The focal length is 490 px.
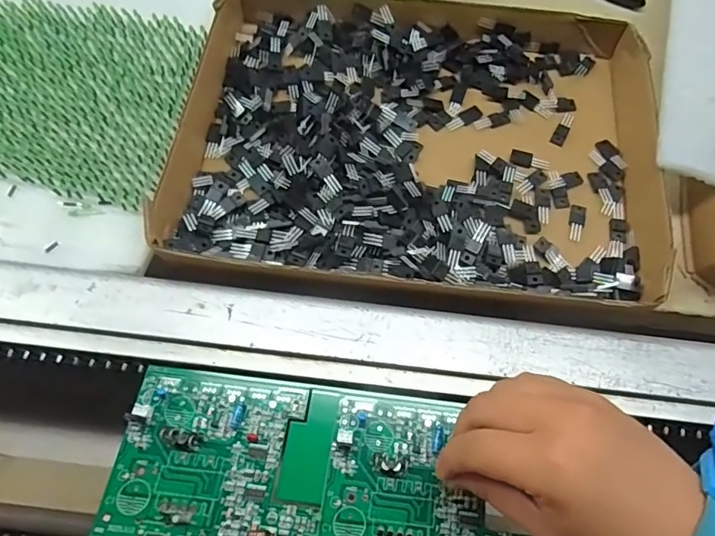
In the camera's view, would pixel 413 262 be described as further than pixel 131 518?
Yes

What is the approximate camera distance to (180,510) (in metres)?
0.252

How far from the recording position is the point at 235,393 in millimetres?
281

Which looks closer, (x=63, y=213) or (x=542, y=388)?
(x=542, y=388)

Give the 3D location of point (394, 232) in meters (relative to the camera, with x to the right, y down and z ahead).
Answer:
(0.024, -0.022, 0.308)

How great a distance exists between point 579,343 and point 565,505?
117mm

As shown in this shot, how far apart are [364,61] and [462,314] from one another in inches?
8.41

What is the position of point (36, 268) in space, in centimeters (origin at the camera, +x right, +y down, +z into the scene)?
(-19.2, 0.1, 31.0)

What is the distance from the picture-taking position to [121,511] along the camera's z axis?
0.253 meters

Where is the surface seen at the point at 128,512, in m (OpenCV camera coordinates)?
(-0.113, 0.122, 0.253)

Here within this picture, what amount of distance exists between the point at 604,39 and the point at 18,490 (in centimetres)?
54.1

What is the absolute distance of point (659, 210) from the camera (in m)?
0.305

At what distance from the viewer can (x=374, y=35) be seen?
1.214ft

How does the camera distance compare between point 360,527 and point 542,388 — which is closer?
point 542,388

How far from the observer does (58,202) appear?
33.2cm

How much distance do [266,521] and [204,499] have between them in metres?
0.033

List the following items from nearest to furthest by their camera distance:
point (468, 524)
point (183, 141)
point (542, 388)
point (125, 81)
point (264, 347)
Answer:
point (542, 388), point (468, 524), point (264, 347), point (183, 141), point (125, 81)

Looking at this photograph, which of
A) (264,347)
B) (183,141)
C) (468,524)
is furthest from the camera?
(183,141)

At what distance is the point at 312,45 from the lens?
1.246 ft

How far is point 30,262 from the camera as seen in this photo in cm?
31.5

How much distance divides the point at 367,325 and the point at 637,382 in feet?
0.512

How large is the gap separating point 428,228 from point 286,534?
0.627 ft

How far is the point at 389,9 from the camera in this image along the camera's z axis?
1.244 ft
